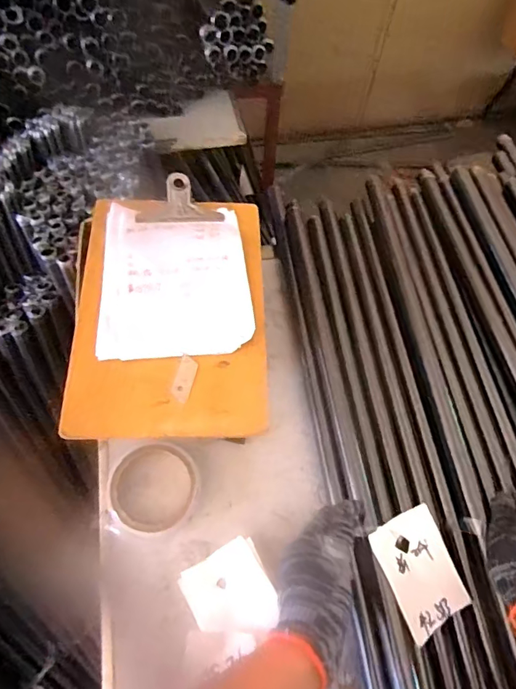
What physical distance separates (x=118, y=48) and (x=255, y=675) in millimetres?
788

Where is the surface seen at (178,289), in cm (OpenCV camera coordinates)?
(-8.4, -5.8, 49.2)

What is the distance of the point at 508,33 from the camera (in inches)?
62.51

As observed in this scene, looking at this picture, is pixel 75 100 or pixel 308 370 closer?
pixel 308 370

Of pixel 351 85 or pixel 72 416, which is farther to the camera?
pixel 351 85

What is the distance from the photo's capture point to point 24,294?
2.198 feet

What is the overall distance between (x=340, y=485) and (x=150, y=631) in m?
0.23

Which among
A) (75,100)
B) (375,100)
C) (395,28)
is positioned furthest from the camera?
(375,100)

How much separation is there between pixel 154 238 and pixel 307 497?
1.119ft

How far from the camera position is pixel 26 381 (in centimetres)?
71.8

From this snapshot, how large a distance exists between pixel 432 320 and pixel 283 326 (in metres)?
0.20

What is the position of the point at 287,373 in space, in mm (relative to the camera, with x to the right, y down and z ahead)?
(38, 38, 595)

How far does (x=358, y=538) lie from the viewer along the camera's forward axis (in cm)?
44.8

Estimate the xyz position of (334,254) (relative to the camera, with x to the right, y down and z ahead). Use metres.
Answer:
(0.108, -0.127, 0.657)

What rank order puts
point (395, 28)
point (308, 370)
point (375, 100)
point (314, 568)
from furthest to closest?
point (375, 100) → point (395, 28) → point (308, 370) → point (314, 568)

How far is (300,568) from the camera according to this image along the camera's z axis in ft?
1.28

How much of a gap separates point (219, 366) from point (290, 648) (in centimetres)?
24.0

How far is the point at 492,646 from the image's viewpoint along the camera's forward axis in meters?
0.45

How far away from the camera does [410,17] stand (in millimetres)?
1627

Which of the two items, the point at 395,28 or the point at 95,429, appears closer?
the point at 95,429

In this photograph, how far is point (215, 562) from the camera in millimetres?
472

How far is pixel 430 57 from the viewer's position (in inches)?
67.32

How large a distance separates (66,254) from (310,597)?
0.51 m
